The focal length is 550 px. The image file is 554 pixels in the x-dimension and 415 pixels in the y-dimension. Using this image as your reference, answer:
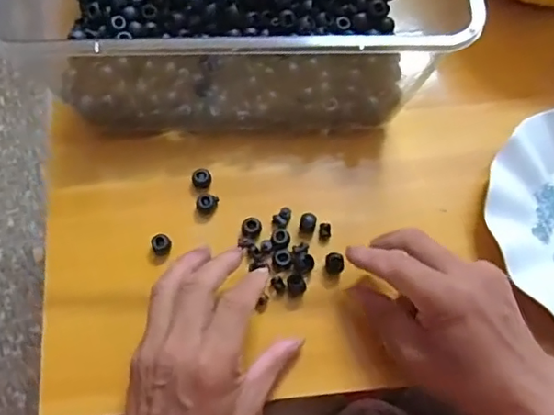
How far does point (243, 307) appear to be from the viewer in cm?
33.2

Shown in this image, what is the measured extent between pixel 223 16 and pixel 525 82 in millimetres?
271

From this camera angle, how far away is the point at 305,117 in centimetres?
42.1

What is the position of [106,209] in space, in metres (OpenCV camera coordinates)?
(-0.133, 0.002, 0.414)

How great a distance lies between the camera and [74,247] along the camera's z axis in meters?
0.40

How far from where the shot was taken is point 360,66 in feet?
1.41

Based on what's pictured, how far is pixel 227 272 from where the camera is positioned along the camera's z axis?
1.186 ft

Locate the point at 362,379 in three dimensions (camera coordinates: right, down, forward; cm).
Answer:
(5.8, 11.9, 38.4)

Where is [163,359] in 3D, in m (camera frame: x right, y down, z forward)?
(-0.067, 0.090, 0.319)

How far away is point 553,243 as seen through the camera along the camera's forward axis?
42.6 centimetres

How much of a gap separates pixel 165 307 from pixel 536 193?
29.8 centimetres

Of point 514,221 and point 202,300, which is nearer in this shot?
point 202,300

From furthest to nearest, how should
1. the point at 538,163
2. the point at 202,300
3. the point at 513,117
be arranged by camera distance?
the point at 513,117 → the point at 538,163 → the point at 202,300

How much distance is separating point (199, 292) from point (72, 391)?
5.02 inches

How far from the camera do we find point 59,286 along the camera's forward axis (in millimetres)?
393

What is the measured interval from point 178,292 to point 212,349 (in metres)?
0.05

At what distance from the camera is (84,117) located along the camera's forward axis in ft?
1.34

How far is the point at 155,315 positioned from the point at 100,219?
0.11 m

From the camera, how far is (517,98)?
19.58 inches

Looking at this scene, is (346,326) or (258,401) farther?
(346,326)

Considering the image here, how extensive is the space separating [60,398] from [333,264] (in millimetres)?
218

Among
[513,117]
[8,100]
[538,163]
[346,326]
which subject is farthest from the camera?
[8,100]
